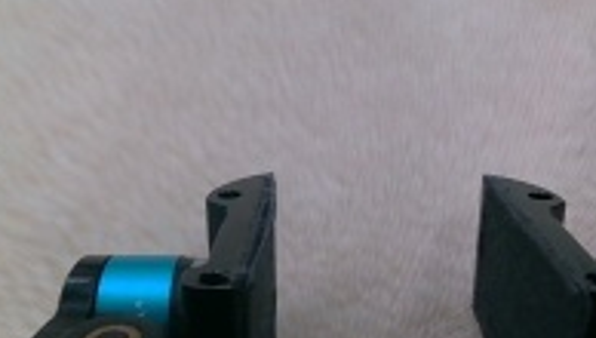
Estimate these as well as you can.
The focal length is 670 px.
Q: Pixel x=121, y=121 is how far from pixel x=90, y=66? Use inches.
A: 0.7 in
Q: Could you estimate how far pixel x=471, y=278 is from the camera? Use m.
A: 0.133 m
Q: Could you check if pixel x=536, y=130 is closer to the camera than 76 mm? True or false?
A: false
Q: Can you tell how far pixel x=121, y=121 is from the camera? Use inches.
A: 6.2 in
